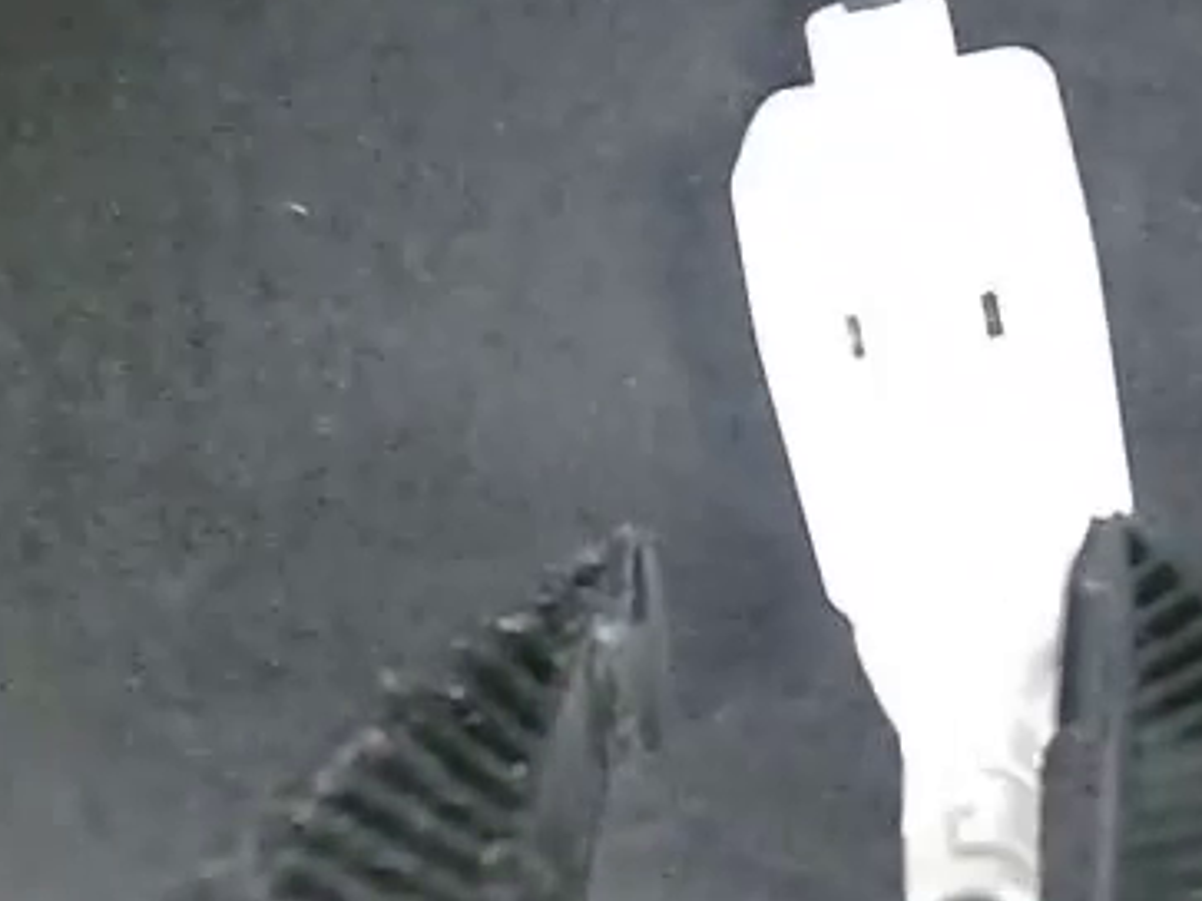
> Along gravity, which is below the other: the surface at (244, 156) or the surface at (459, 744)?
the surface at (244, 156)
